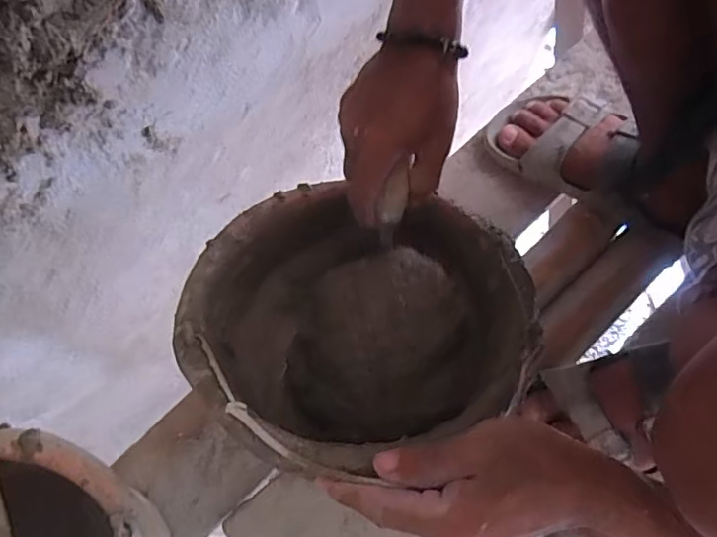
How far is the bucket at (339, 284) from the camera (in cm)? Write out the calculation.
Edges: (172, 332), (541, 332)
True size ≈ 28.9 cm
Size in the image = 541 - 172 = 369 px
Focal length ≈ 550 px
Depth = focal length × true size / size in the image = 550 × 28.9 / 369 = 43.1 cm
